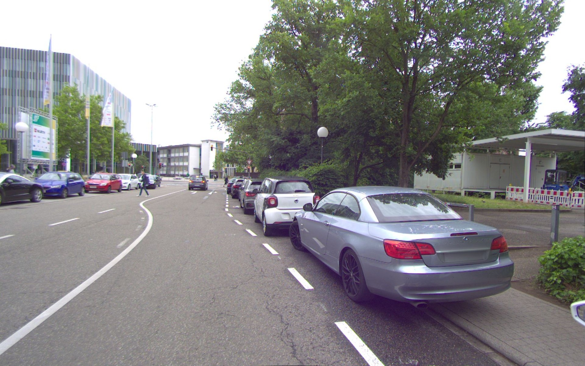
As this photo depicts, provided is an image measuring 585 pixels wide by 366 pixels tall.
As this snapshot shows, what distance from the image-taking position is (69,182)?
17.3 meters

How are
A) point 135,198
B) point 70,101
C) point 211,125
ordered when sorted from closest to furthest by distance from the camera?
1. point 135,198
2. point 211,125
3. point 70,101

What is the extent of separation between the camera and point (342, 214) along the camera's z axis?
4321mm

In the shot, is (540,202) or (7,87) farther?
(7,87)

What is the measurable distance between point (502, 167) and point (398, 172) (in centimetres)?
1849

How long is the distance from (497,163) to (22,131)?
37110 mm

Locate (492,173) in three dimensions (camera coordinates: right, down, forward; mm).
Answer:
(17608, -1007, 26708)

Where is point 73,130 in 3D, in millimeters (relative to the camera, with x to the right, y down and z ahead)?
(-27063, -6464, 36636)

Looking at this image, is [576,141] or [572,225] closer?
[572,225]

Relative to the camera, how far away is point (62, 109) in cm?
3765

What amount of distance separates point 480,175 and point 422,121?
43.9 feet

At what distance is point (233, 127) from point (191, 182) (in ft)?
22.8

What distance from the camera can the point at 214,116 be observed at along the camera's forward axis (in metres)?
33.8

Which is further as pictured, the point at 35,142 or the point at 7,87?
the point at 7,87

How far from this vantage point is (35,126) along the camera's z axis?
20.5 m

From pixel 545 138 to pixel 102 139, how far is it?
46.5m

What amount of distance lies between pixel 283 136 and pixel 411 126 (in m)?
9.59

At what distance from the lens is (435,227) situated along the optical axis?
316 cm

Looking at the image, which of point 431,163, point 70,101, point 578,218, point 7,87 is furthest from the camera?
point 7,87

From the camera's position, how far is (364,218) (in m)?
3.80

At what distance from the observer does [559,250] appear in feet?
13.7

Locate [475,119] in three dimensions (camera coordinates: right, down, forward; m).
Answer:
(8.36, -2.92, 13.85)

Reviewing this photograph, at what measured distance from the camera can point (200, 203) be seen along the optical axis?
1491 cm
